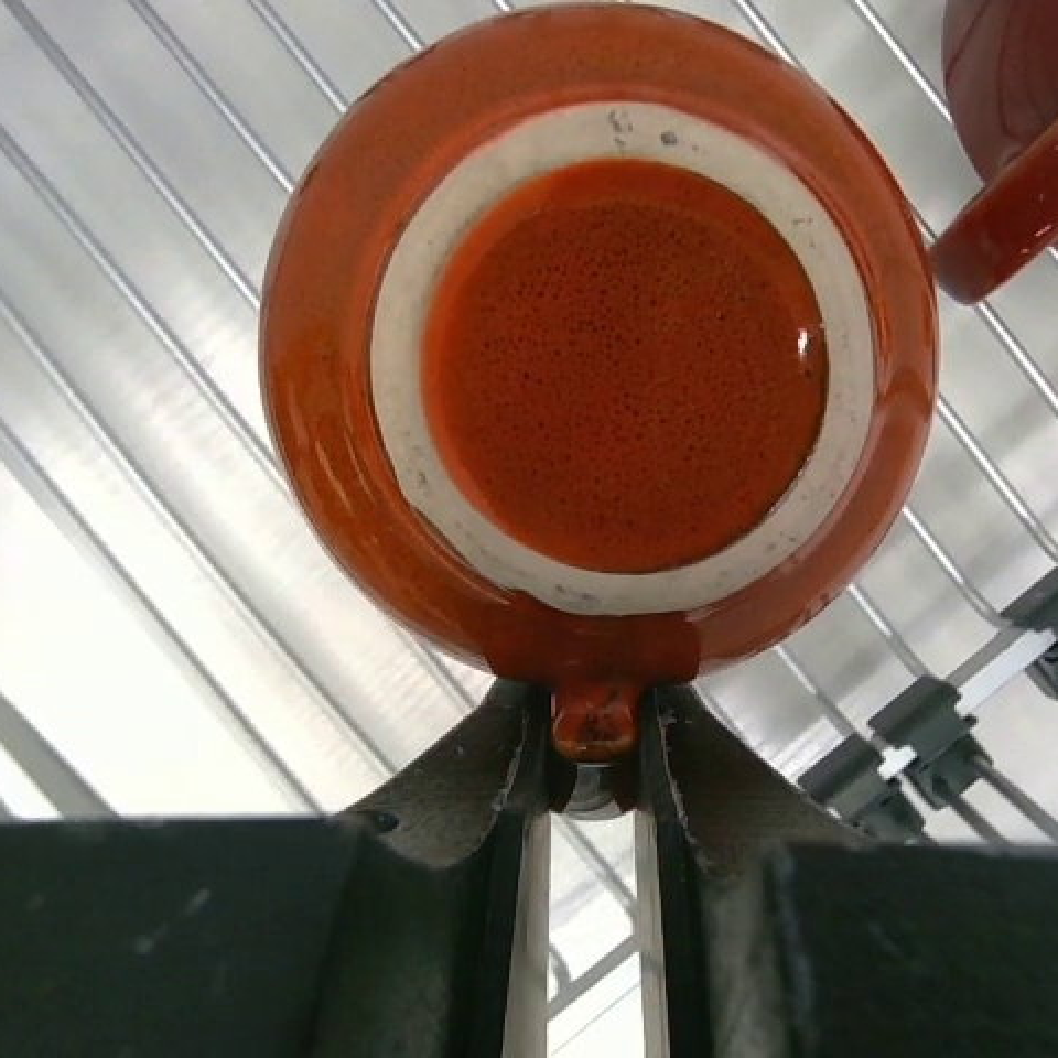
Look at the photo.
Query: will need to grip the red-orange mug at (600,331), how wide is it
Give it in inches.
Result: 3
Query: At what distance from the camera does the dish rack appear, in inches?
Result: 10
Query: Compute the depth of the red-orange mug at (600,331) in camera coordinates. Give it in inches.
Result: 3
